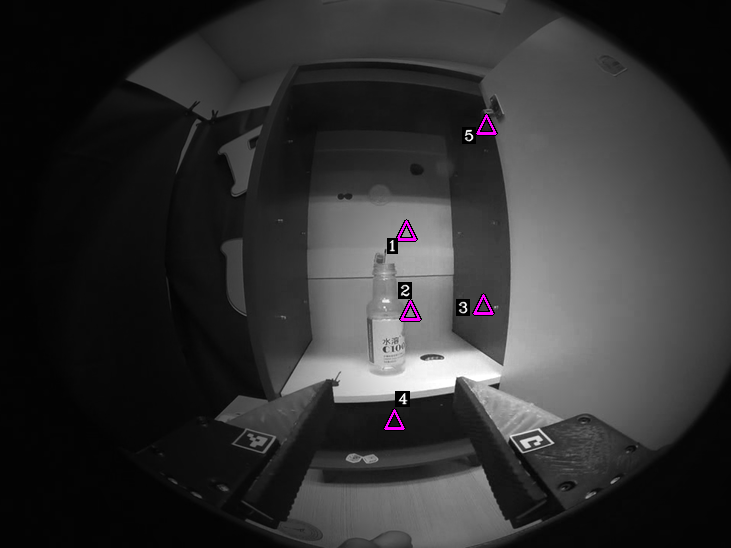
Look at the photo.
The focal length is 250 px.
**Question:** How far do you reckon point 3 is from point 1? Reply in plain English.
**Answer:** I'd say 26.8 cm.

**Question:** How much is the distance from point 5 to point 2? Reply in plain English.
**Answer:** The distance is about 48.7 cm.

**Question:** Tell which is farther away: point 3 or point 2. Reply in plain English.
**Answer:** It would be point 2.

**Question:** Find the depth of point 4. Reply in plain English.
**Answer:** Roughly 44.6 cm.

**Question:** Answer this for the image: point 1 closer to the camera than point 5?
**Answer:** No.

